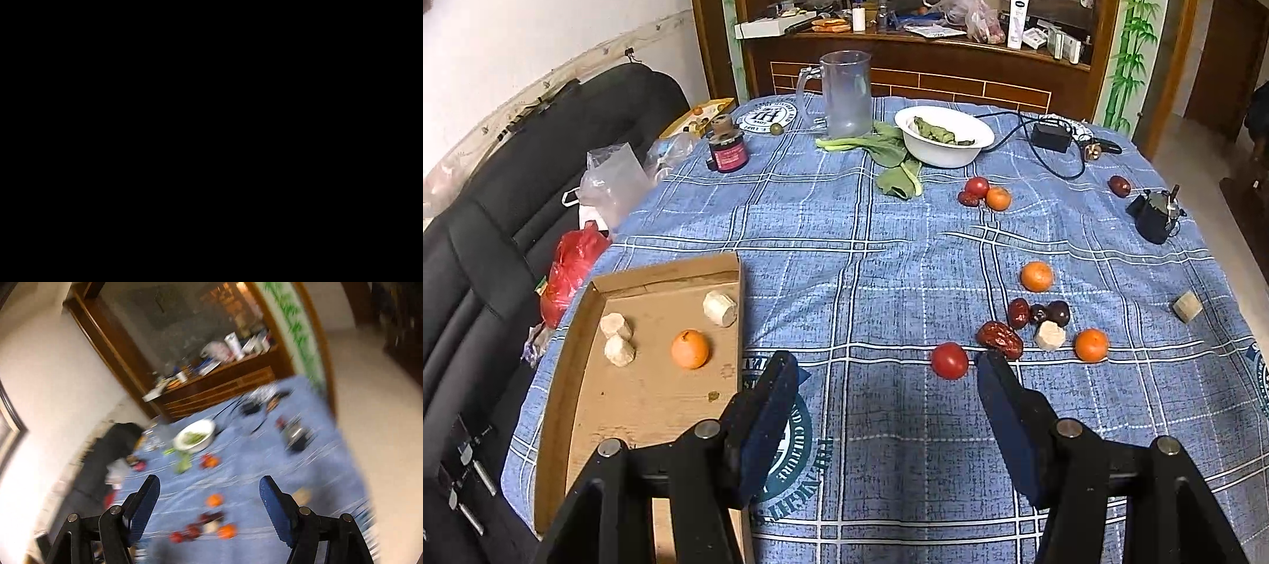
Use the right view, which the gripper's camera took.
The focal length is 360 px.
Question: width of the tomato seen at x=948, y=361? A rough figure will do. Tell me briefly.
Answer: Probably around 29 mm.

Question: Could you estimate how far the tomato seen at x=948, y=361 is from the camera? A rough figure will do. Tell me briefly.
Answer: About 279 mm from the camera.

